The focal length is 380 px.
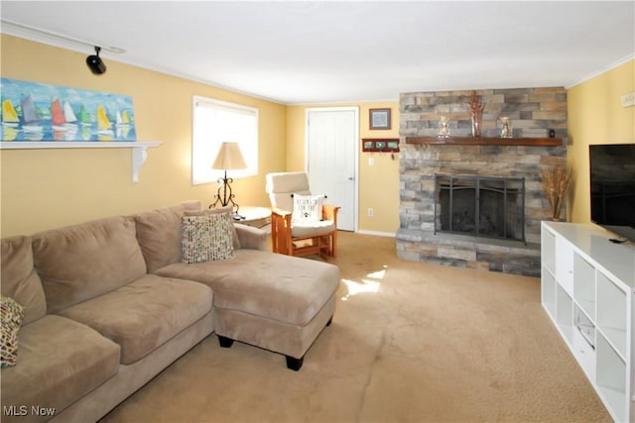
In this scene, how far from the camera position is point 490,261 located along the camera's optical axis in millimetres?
4172

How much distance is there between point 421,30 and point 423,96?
2537 mm

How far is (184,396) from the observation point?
2.06m

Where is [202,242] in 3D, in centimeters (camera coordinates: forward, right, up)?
(297, -90, -24)

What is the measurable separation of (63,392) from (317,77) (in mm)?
3238

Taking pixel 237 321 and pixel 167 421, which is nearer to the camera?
pixel 167 421

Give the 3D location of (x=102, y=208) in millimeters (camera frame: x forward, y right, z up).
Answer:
(3035, -1732, 24)

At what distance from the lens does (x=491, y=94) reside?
4418mm

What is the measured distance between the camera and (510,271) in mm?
4094

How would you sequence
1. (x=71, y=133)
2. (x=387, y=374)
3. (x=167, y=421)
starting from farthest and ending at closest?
(x=71, y=133) > (x=387, y=374) > (x=167, y=421)

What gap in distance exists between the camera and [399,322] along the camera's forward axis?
9.61 feet

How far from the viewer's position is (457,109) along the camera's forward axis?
4.57 metres

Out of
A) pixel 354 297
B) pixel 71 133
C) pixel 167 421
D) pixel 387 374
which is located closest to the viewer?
pixel 167 421

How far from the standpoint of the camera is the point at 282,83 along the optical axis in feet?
13.6

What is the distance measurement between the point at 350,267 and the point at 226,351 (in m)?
2.00

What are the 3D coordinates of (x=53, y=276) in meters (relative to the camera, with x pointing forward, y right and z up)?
(2.19, -1.54, -0.38)

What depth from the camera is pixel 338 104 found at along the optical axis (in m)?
5.82

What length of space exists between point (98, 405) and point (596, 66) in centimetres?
431

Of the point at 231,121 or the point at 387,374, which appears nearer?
the point at 387,374

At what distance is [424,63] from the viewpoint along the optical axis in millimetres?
3191

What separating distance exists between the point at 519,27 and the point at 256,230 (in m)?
2.43

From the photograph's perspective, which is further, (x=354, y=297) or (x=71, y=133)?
(x=354, y=297)

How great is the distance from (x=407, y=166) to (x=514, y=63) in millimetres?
1890
